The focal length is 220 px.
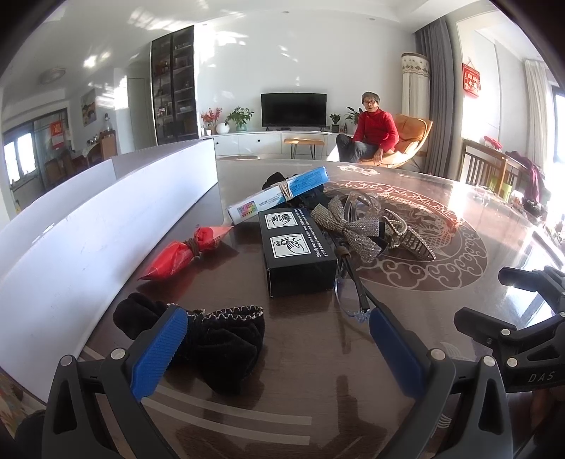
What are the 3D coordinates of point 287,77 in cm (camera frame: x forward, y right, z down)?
(232.8, 12.5, -228.5)

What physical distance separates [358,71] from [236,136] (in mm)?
1966

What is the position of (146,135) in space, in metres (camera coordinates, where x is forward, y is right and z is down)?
(3.190, -2.484, -2.084)

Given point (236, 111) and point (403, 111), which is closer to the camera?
point (403, 111)

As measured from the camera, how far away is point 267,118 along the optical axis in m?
2.68

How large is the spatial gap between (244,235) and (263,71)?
123.60 inches

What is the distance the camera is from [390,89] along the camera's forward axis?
210.4 cm

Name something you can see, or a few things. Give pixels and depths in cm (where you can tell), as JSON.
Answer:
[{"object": "red sweater", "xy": [374, 131], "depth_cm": 162.0}, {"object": "white board", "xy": [88, 240]}, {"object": "long white-and-blue carton", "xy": [279, 199], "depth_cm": 28.5}, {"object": "rhinestone bow", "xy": [349, 230], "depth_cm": 23.2}]

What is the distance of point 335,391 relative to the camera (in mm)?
126

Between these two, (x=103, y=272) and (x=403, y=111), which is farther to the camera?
(x=403, y=111)

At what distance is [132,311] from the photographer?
0.403ft

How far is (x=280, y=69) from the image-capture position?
2.27 metres

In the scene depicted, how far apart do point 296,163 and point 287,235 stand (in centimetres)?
49.3

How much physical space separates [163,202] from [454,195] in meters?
0.68

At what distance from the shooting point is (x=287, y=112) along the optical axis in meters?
2.59

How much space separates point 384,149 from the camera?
5.032 feet

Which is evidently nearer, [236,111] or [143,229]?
[143,229]

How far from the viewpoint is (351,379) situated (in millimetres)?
132
